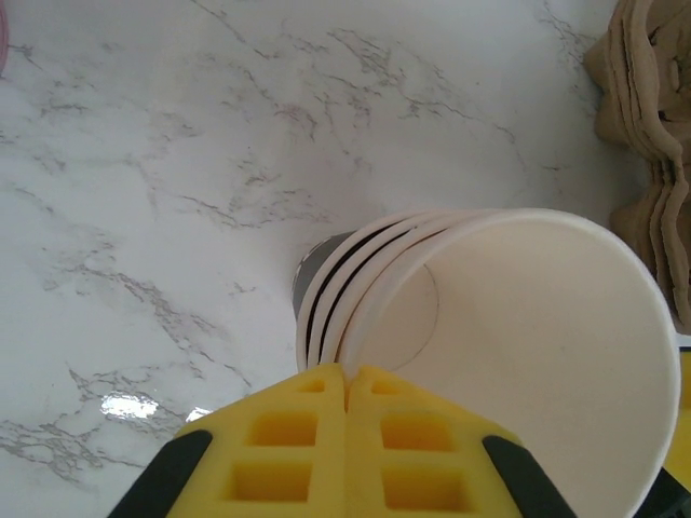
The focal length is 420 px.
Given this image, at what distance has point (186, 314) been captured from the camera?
0.764 feet

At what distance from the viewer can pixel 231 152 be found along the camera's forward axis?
0.758 ft

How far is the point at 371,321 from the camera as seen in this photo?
0.272ft

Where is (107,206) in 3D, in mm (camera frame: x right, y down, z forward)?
(-124, -26, 219)

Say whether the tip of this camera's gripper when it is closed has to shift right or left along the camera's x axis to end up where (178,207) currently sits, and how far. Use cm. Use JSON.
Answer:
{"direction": "left", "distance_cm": 9.0}

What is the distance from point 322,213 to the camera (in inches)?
9.68

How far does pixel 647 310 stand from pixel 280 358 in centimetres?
18.9

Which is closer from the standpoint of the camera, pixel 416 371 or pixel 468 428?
pixel 468 428

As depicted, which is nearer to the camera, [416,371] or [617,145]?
[416,371]

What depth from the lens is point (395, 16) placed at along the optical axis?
24.6cm

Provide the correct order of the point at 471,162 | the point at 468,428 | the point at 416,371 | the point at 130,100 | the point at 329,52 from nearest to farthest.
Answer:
the point at 468,428 → the point at 416,371 → the point at 130,100 → the point at 329,52 → the point at 471,162

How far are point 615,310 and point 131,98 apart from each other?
9.13 inches

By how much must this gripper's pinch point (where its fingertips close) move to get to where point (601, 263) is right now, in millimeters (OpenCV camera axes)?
(63, -28, 9)

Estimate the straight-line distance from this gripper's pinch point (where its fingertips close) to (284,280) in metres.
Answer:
0.15

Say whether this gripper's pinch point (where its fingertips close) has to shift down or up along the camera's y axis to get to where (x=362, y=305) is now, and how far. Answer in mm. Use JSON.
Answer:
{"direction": "up", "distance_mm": 20}

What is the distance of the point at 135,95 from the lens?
0.22m

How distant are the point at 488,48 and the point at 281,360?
23.0 cm

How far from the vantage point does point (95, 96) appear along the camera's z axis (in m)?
0.21

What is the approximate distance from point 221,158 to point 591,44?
0.826 feet

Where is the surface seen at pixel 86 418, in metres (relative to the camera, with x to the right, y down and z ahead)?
(-0.139, 0.087, 0.226)

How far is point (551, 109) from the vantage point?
0.28 m

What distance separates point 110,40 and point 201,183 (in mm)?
83

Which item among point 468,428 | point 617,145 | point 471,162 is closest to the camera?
point 468,428

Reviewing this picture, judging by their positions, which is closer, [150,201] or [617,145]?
[150,201]

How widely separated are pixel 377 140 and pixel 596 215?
0.17 m

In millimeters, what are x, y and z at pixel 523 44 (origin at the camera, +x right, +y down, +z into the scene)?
(114, -135, 267)

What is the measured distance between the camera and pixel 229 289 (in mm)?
237
